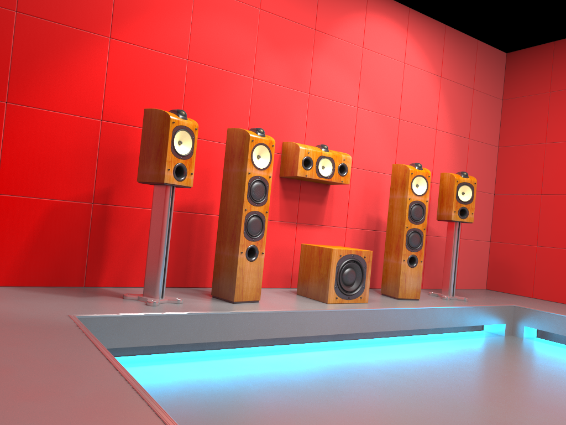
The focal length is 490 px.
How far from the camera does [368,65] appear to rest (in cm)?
410

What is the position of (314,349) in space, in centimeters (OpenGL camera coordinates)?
(19, -83, -297)

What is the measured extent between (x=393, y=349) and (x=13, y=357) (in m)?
2.29

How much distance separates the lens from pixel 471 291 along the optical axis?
189 inches

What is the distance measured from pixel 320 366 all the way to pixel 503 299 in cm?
247

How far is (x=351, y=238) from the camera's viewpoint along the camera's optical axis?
13.4 feet

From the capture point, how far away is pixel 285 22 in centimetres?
363

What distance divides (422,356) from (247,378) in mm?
1274

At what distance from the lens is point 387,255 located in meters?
3.85

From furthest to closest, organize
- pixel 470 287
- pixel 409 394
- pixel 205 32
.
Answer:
pixel 470 287 > pixel 205 32 > pixel 409 394

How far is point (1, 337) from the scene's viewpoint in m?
1.72

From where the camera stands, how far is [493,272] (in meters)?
5.08

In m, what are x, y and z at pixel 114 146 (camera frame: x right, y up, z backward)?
(-1.03, 0.40, -2.98)

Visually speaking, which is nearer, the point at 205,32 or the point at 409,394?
the point at 409,394

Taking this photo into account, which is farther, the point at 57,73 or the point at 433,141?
the point at 433,141

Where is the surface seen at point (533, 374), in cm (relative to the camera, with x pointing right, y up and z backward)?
(146, -95, -286)

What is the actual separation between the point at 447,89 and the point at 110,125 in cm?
320

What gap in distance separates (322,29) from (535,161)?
101 inches

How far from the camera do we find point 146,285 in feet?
8.85

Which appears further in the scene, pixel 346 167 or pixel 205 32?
pixel 346 167

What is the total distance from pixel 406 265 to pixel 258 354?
1.49m

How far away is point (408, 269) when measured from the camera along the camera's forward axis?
12.2 ft

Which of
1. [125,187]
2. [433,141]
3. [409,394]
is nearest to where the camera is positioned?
[409,394]
